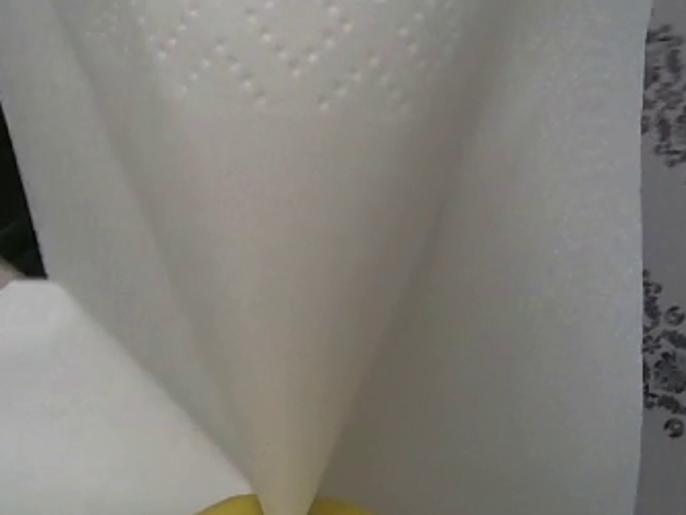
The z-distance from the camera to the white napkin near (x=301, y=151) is 7.4 cm.
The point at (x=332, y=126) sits 7.4 cm from the camera.
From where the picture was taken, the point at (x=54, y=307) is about 14.1 cm away.
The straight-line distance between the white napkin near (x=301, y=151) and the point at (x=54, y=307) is 8.4 cm.
